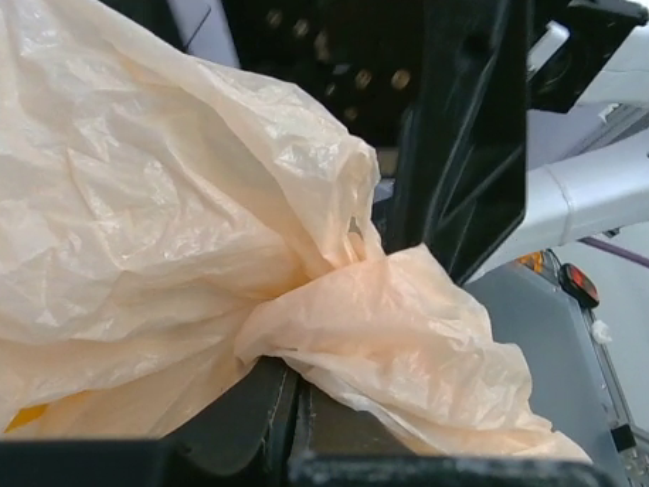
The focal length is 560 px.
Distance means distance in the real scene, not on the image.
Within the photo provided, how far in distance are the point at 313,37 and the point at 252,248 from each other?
93 millimetres

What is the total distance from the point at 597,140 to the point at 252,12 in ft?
1.964

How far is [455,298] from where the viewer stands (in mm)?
109

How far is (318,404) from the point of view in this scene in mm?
93

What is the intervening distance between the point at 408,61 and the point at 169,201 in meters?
0.096

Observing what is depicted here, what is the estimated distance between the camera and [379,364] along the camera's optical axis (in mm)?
100

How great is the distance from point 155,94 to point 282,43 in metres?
0.079

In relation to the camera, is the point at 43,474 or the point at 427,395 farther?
the point at 427,395

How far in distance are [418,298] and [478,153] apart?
0.244 feet

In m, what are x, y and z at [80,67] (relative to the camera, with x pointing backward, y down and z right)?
(-0.116, -0.036, -0.050)

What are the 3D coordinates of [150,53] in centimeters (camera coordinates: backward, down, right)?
(-11.6, -3.9, -3.6)

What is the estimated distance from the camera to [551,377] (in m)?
0.715

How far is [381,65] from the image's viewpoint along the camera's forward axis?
0.585 ft

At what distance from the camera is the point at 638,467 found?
0.703 metres

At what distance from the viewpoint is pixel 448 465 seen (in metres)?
0.032

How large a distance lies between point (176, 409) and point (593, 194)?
1.121 ft

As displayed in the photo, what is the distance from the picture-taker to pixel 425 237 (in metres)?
0.140

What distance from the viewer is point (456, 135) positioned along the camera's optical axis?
0.463ft

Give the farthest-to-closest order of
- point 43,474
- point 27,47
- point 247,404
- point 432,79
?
point 432,79, point 27,47, point 247,404, point 43,474

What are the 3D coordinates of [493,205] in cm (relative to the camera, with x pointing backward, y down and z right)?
(-17.2, -1.1, 5.2)

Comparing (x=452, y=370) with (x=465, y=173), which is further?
(x=465, y=173)

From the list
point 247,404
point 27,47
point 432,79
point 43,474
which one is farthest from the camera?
point 432,79

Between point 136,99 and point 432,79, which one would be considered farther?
point 432,79
